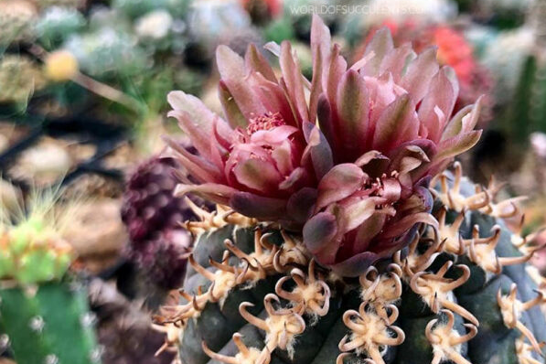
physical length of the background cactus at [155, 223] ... 0.04m
